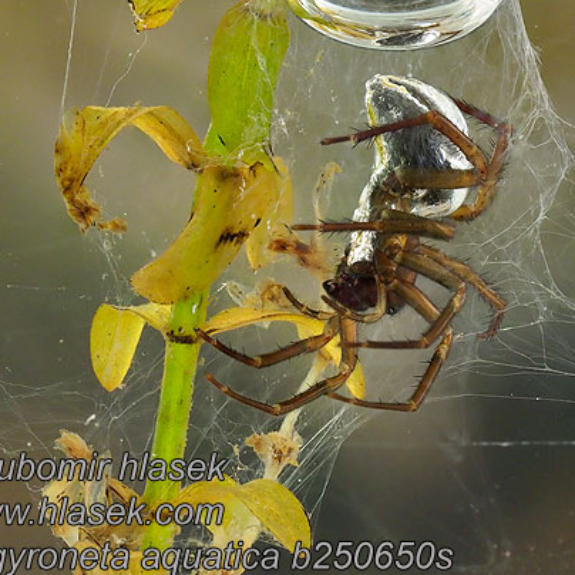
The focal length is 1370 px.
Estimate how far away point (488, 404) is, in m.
0.10
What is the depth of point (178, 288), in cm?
5.9
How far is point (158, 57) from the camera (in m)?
0.08
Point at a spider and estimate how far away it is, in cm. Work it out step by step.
Pixel: (397, 238)
Opposite edges: (281, 414), (457, 101)
Size in the image = sqrt((457 - 281)^2 + (414 - 101)^2) = 359 px
Real size ≈ 2.1 cm
Depth = focal length * real size / size in the image = 1370 * 2.1 / 359 = 8.0 cm
